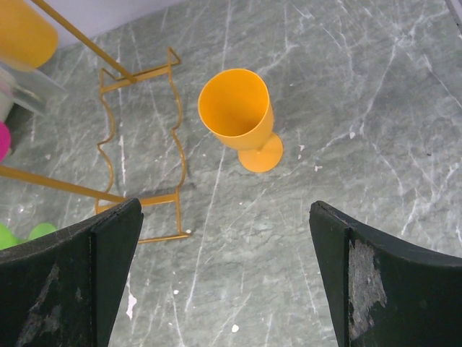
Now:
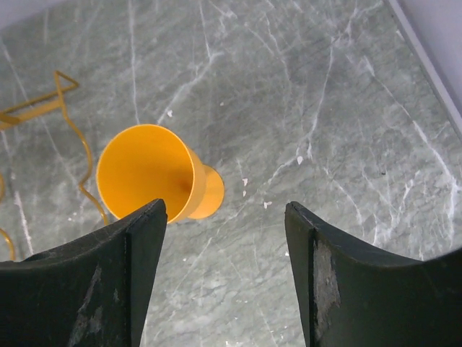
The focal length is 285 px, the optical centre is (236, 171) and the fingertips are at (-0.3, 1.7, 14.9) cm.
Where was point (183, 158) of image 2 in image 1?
[257, 111]
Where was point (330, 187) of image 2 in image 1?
[376, 160]
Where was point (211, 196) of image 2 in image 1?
[270, 156]
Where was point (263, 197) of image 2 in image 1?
[315, 162]
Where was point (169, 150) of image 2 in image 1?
[248, 99]
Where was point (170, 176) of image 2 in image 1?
[242, 126]
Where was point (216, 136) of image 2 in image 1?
[282, 109]
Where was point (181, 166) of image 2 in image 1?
[252, 119]
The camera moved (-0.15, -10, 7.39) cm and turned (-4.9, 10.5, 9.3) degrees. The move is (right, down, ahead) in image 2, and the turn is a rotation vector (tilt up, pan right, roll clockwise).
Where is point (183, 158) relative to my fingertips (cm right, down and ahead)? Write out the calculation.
In image 1: (257, 111)
Lens distortion: small
Corrected for the turn = (257, 111) rotated by (4.9, -10.5, -9.3) degrees = (192, 86)
Parallax in y = 86 − 158 = -72 px
Pixels from centre = 86 − 171 = -85 px
Depth = (focal length × move down − pixels from centre × move ahead) ÷ parallax = (285 × (-10) − (-85) × 7.39) ÷ (-72) = (-2850 − (-628.15)) ÷ (-72) = -2221.85 ÷ (-72) = 30.9 cm
Right of the camera = (x − centre x) × depth ÷ focal length = (183 − 236) × 30.9 ÷ 285 = -5.7 cm
Down from the camera = (y − centre y) × depth ÷ focal length = (158 − 171) × 30.9 ÷ 285 = -1.4 cm
From the fingertips = (right, down, depth) − fingertips = (-5.7, -1.4, 30.9) − (-0.3, 1.7, 14.9) = (-5.4, -3.1, 16.0) cm
Would the fingertips close on that exact spot? no
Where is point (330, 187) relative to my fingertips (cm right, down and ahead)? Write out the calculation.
In image 1: (376, 160)
Lens distortion: small
Corrected for the turn = (376, 160) rotated by (4.9, -10.5, -9.3) degrees = (312, 120)
Parallax in y = 120 − 187 = -67 px
Pixels from centre = 120 − 171 = -51 px
Depth = (focal length × move down − pixels from centre × move ahead) ÷ parallax = (285 × (-10) − (-51) × 7.39) ÷ (-67) = (-2850 − (-376.89)) ÷ (-67) = -2473.11 ÷ (-67) = 36.9 cm
Right of the camera = (x − centre x) × depth ÷ focal length = (330 − 236) × 36.9 ÷ 285 = 12.2 cm
Down from the camera = (y − centre y) × depth ÷ focal length = (187 − 171) × 36.9 ÷ 285 = 2.1 cm
From the fingertips = (right, down, depth) − fingertips = (12.2, 2.1, 36.9) − (-0.3, 1.7, 14.9) = (12.5, 0.4, 22.0) cm
Would the fingertips close on that exact spot? no
